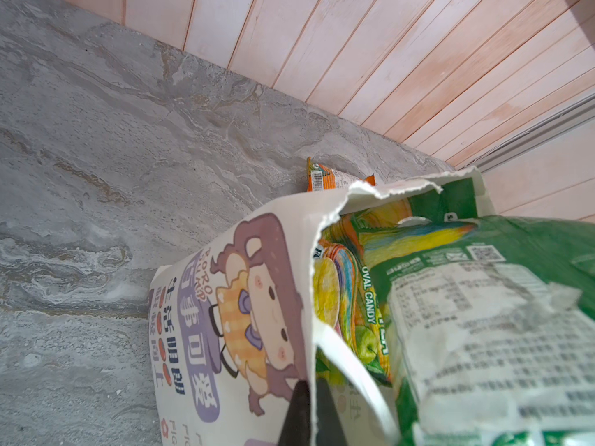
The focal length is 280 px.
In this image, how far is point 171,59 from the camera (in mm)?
399

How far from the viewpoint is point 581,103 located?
0.572m

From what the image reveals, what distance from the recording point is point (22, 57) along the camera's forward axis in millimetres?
308

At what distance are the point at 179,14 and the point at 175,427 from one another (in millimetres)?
426

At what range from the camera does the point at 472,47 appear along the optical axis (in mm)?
452

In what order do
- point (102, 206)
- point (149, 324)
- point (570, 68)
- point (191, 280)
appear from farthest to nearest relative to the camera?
point (570, 68), point (102, 206), point (149, 324), point (191, 280)

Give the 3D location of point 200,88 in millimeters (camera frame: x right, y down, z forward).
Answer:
(-136, -178, 407)

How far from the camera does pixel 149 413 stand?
25.6cm

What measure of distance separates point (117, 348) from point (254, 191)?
9.00 inches

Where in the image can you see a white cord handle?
(350, 373)

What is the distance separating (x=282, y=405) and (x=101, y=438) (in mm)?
247

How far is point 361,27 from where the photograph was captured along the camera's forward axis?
0.409 meters

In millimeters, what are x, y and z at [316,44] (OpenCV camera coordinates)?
(29, -250, 425)

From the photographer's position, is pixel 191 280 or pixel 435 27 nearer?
pixel 191 280

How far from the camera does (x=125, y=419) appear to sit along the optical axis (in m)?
0.248

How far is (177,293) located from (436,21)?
1.599 feet

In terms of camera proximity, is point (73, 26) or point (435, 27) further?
point (435, 27)

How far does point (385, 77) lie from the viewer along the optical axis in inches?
19.23
